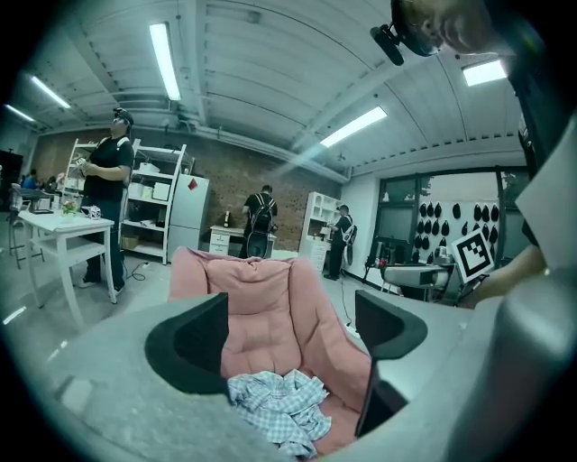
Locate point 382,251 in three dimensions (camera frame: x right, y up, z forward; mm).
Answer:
(2119, -570, 2787)

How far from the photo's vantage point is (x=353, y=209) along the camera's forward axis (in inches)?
132.65

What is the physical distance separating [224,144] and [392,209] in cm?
398.1

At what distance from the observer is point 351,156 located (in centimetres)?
285.8

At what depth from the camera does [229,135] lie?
218.0 cm

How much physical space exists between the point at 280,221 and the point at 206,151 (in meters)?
2.24

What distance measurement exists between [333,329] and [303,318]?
0.444 ft

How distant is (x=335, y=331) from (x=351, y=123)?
216.4 cm

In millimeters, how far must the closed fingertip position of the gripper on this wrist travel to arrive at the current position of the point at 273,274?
505

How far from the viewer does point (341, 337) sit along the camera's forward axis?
432 mm

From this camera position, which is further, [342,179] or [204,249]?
[342,179]

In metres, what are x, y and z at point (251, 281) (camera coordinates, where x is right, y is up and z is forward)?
(-0.160, -0.222, 0.514)

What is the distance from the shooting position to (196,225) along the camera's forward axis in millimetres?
1953

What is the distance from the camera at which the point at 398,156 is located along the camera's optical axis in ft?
7.36

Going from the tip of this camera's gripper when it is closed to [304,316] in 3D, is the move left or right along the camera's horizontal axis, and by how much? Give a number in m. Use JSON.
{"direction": "right", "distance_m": 0.050}

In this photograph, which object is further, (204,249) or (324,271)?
(324,271)

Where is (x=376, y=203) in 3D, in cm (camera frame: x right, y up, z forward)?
(206.1, 56.2, 296.4)

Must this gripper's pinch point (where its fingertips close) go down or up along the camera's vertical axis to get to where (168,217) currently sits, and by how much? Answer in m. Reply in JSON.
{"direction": "up", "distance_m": 0.205}

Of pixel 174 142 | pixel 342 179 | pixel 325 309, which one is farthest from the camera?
pixel 342 179

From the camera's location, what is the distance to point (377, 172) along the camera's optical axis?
280.3 cm

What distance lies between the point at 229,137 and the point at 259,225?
1.88 metres

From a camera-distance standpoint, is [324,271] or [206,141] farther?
[324,271]

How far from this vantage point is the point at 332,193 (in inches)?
146.60

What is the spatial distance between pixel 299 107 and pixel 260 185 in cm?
170.9

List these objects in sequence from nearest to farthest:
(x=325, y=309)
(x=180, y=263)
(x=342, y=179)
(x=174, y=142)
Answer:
1. (x=180, y=263)
2. (x=325, y=309)
3. (x=174, y=142)
4. (x=342, y=179)

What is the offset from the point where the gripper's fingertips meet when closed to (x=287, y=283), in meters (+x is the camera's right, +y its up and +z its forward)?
(-0.027, -0.221, 0.516)

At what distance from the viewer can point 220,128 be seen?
2.06 m
